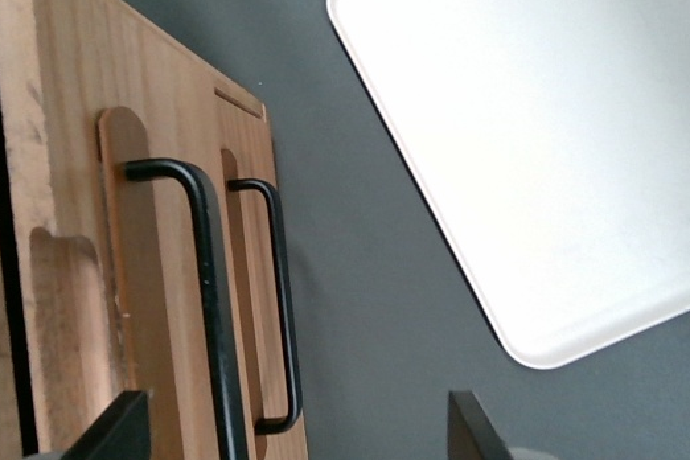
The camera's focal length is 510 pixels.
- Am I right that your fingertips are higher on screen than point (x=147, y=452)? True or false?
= true
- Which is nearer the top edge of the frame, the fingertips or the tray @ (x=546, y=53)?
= the tray @ (x=546, y=53)
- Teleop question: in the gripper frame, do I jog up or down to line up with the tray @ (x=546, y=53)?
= up
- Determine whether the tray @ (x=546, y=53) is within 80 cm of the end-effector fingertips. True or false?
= true
